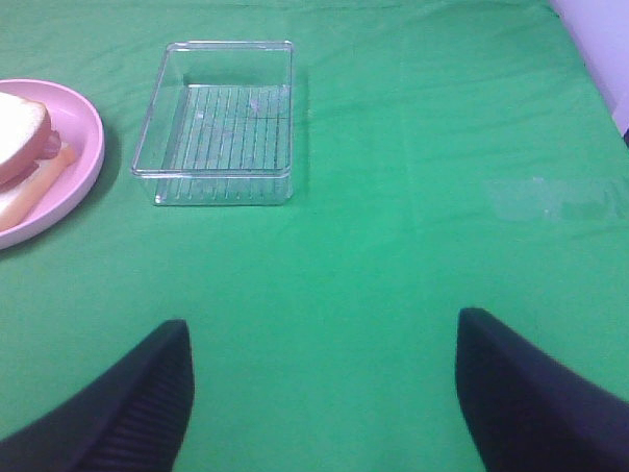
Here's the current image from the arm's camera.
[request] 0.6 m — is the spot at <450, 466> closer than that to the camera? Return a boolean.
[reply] True
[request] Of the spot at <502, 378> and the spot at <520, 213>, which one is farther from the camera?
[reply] The spot at <520, 213>.
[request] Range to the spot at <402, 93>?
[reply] 0.556 m.
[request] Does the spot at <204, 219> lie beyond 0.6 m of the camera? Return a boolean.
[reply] False
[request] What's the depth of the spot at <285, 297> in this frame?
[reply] 0.404 m.
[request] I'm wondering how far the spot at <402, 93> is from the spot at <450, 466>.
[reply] 0.372 m.
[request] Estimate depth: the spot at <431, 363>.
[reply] 0.372 m.
